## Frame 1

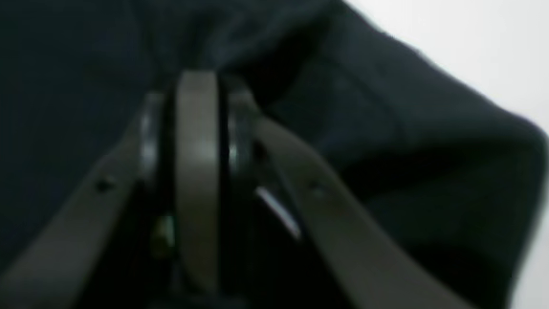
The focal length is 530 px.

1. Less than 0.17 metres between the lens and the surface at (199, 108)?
Yes.
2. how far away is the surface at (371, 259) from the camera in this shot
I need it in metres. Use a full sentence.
The estimated depth of the surface at (371, 259) from the camera is 0.070 metres.
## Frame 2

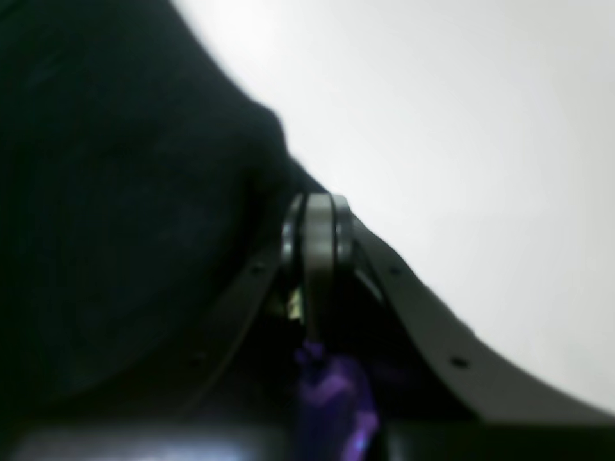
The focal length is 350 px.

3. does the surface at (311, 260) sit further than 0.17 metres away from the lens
No.
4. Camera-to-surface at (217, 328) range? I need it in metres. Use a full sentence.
The surface at (217, 328) is at a depth of 0.066 metres.
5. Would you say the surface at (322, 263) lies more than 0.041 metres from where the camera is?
Yes.
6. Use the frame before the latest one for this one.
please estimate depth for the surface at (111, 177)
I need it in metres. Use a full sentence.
Looking through the camera, the surface at (111, 177) is about 0.085 metres away.
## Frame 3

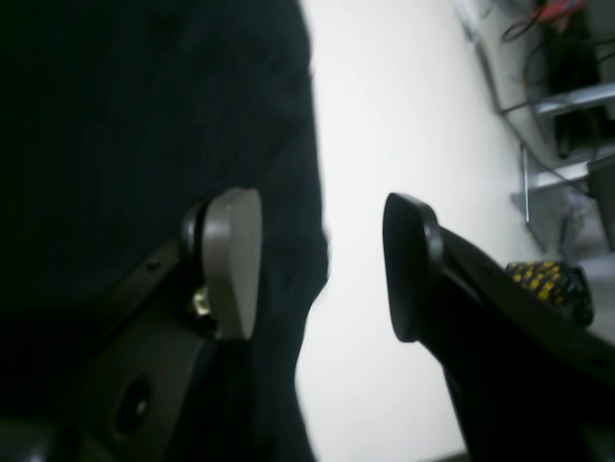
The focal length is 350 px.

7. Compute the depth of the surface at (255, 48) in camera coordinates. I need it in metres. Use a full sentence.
Seen from the camera, the surface at (255, 48) lies at a depth of 0.257 metres.
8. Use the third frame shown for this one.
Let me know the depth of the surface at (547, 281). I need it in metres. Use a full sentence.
Along the camera's viewing axis, the surface at (547, 281) is 0.590 metres out.
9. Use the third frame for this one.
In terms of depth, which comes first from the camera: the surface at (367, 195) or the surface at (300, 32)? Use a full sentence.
Between the surface at (300, 32) and the surface at (367, 195), the nearer to the camera turns out to be the surface at (300, 32).
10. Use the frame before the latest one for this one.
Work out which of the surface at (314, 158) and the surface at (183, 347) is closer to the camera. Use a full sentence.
When the surface at (314, 158) and the surface at (183, 347) are compared by distance to the camera, the closer is the surface at (183, 347).
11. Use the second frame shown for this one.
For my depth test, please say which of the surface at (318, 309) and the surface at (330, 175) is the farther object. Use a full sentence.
Of the surface at (318, 309) and the surface at (330, 175), the more distant from the viewpoint is the surface at (330, 175).
